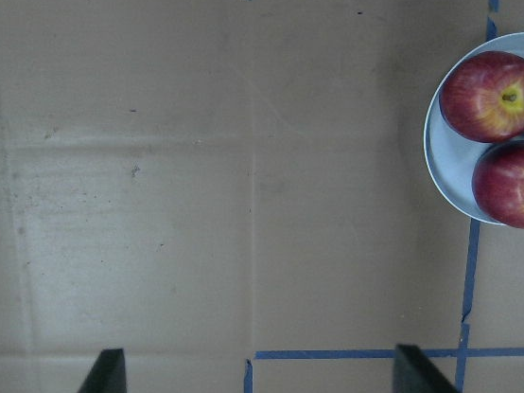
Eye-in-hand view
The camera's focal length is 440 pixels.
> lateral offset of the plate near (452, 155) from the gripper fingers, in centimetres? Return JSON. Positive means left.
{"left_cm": -21.3}
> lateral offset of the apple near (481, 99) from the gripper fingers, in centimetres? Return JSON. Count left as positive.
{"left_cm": -20.2}
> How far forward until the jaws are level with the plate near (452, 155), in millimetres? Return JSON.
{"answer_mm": 288}
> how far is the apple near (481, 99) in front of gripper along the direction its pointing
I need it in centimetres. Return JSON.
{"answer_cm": 22.2}
